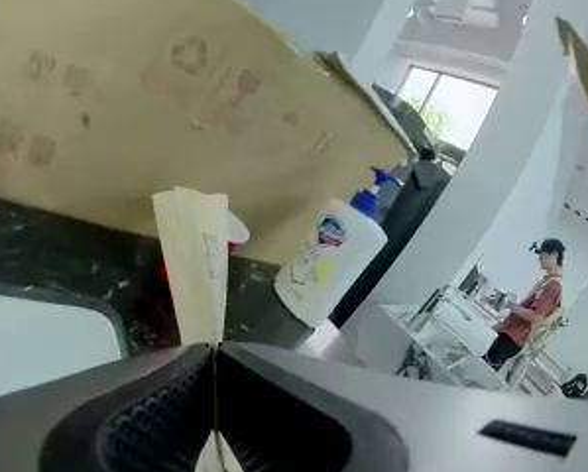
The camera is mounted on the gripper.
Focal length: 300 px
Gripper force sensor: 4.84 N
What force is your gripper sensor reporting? 4.84 N
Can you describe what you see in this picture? A dark gripper holds a pale, flat item above a dark speckled surface, with a large cardboard box and a white pump bottle behind it and a person in a red top and dark cap sitting in the background of a bright room.
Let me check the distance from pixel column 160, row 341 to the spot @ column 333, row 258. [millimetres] 209 millimeters
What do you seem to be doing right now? Holding a pale, flat folded item
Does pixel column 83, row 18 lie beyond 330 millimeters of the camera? no
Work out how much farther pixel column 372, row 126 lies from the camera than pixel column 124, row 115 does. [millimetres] 156 millimeters
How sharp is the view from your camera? Somewhat soft and blurry
